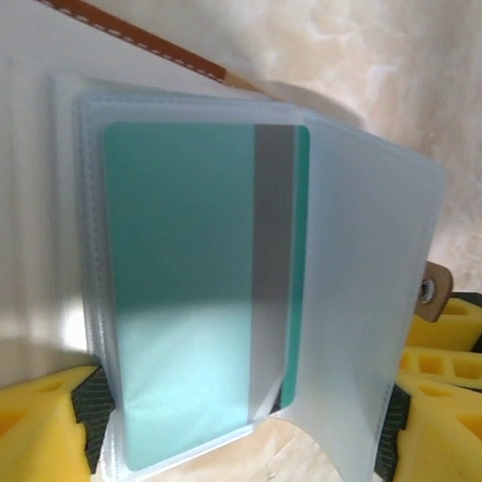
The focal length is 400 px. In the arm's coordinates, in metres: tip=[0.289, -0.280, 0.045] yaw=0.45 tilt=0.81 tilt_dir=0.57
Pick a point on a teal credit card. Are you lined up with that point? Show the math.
Teal credit card: pixel (185, 291)
Spot straight below the gripper: (196, 357)
Offset right in the picture ~ -0.002 m
Offset up in the picture ~ 0.021 m
Picture right, in the arm's axes = (cos(yaw), sin(yaw)) = (cos(0.45), sin(0.45)) = (0.900, 0.435)
Picture up, in the arm's axes = (-sin(yaw), cos(yaw)) = (-0.435, 0.900)
Move = offset right * picture right + offset up * picture up = -0.002 * (0.900, 0.435) + 0.021 * (-0.435, 0.900) = (-0.011, 0.018) m
Goal = tip + move = (0.289, -0.280) + (-0.011, 0.018) = (0.278, -0.262) m
Distance to move = sqrt((-0.011)**2 + 0.018**2) = 0.021 m
Lined up (within 0.02 m)? 0.021 >= 0.02, so no
